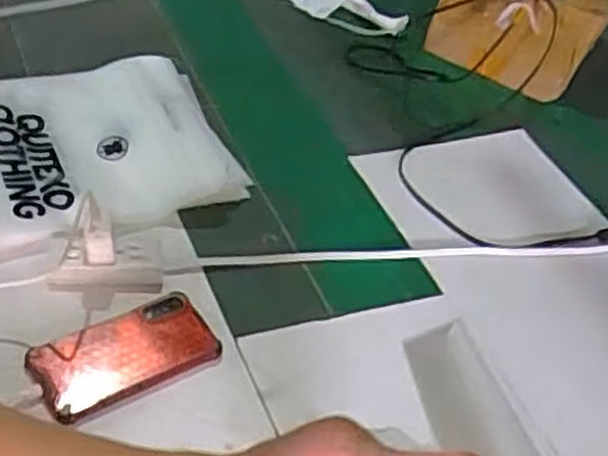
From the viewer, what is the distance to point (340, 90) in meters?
1.079

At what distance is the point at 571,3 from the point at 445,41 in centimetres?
16.3

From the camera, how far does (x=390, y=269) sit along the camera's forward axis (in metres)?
0.839

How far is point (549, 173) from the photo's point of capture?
3.250 feet

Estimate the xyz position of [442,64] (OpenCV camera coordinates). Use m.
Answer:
(0.187, -0.228, 1.127)

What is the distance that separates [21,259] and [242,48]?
57.1cm

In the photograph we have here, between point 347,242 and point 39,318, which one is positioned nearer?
point 39,318

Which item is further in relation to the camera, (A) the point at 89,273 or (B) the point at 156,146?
(B) the point at 156,146

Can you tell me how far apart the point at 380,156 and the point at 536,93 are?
0.270m

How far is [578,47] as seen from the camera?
1.087m

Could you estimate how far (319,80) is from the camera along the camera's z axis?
3.639 ft

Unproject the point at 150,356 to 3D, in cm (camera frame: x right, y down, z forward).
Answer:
(-13.8, 11.5, 67.9)

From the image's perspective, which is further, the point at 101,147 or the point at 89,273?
the point at 101,147

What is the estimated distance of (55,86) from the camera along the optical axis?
0.915m

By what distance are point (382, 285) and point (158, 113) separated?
1.078ft

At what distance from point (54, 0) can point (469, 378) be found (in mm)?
992

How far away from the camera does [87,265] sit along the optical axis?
0.718 m

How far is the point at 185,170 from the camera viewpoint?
2.811ft

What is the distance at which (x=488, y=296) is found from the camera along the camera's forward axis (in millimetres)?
847

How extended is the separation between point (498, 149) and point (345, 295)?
12.62 inches

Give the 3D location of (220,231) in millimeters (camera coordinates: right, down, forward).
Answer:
(-91, 3, 825)
